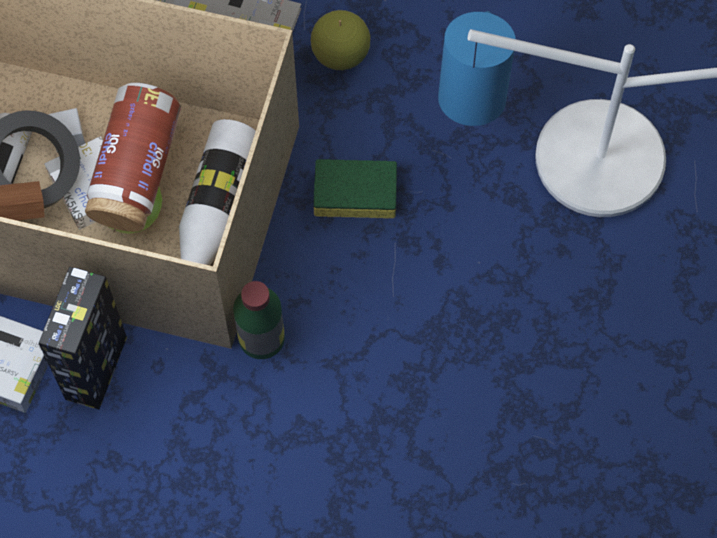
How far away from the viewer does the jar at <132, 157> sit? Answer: Looks like 187 cm.
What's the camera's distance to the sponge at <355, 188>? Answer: 202 cm.
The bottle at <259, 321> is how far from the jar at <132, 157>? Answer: roughly 23 cm
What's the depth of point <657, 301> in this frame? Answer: 199 cm.
